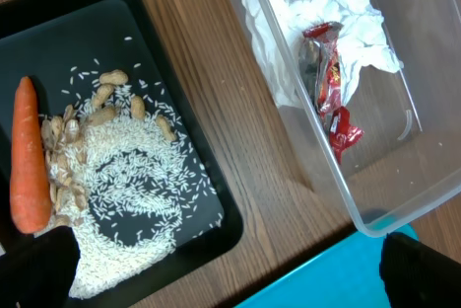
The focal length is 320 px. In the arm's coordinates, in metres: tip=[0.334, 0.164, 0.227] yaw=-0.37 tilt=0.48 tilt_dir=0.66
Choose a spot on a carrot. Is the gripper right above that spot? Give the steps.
Carrot: at (31, 204)
Where the gripper would land: (169, 154)
Error right in the image ≈ -0.119 m
Error up in the image ≈ -0.037 m
Image right, in the arm's axes = (cos(yaw), sin(yaw)) = (cos(-0.37), sin(-0.37)) = (0.932, -0.362)
Image up, in the arm's axes = (-sin(yaw), cos(yaw)) = (0.362, 0.932)
Move = error right * image right + error up * image up = -0.119 * (0.932, -0.362) + (-0.037) * (0.362, 0.932) = (-0.124, 0.009) m
New position = tip + move = (0.334, 0.164) + (-0.124, 0.009) = (0.210, 0.173) m
Length of the move = sqrt((-0.124)^2 + 0.009^2) = 0.124 m
Lined up (within 0.02 m)? 0.124 >= 0.02, so no
